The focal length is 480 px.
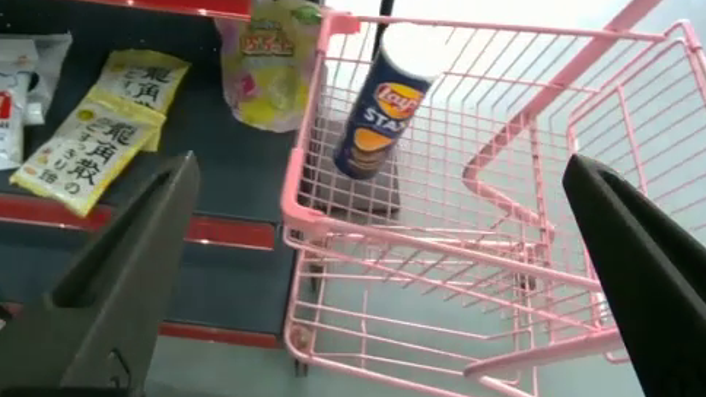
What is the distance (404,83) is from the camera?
46.5 centimetres

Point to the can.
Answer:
[381,108]

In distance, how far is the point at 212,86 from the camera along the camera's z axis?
2.561 ft

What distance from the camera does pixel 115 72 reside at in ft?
2.472

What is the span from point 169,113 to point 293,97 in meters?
0.206

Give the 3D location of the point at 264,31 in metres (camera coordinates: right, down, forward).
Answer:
(-0.123, -0.232, 0.656)

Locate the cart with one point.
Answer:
[518, 288]

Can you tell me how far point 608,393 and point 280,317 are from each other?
32.46 inches

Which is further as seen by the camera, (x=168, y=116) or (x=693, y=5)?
(x=693, y=5)

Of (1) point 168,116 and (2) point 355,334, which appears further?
(2) point 355,334

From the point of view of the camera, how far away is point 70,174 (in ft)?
2.128

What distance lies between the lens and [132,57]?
775mm

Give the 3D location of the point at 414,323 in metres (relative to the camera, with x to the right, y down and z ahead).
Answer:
(0.145, 0.297, 1.150)

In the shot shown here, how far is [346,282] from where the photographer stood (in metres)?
1.166

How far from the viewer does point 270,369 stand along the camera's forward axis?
3.477ft

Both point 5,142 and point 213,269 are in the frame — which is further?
point 213,269

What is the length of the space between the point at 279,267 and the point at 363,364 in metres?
0.280

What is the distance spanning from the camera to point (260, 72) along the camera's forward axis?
2.251ft

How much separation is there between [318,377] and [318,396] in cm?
3.8
